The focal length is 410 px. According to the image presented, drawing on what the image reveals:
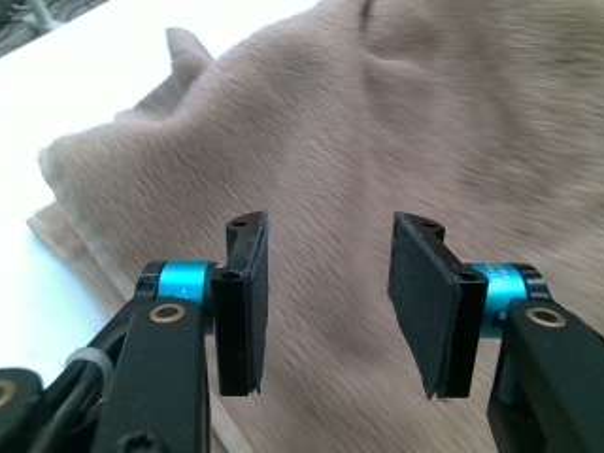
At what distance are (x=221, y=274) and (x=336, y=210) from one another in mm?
129

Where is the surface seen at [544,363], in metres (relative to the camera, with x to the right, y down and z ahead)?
(0.033, 0.019, 0.057)

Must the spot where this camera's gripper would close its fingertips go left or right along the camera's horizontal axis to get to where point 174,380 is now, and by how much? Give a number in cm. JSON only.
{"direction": "left", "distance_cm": 2.5}

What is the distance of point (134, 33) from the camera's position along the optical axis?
37.7 centimetres

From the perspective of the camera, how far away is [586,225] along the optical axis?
197 millimetres

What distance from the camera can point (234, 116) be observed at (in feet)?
0.694

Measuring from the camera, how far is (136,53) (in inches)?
13.80

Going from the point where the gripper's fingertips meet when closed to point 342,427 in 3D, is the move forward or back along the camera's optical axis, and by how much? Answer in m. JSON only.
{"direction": "forward", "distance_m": 0.043}

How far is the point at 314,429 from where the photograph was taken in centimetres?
15.6

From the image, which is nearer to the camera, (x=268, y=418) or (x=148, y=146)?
(x=268, y=418)

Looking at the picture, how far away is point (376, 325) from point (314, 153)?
0.092 metres

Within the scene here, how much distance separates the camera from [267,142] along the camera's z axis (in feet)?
0.703

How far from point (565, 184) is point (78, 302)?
0.252m

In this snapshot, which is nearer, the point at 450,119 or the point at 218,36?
the point at 450,119

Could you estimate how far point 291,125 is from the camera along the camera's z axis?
0.718 feet

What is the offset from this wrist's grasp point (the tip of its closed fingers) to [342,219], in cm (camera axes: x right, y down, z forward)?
(1.3, -1.0, 8.8)

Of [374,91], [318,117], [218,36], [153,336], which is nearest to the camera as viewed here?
[153,336]

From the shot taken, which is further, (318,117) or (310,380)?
(318,117)

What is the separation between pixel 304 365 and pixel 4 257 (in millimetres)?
179

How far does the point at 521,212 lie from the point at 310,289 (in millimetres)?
115

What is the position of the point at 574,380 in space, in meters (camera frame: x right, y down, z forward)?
(0.035, 0.020, 0.054)

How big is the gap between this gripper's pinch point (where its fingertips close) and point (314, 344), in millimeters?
73

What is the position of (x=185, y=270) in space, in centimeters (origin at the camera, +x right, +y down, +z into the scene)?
(-2.4, 0.9, 8.4)

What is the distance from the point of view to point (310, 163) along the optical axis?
0.697 feet

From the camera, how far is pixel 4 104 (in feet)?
1.032

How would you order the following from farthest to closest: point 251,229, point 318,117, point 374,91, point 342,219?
point 374,91 → point 318,117 → point 342,219 → point 251,229

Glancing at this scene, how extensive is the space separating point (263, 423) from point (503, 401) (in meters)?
0.114
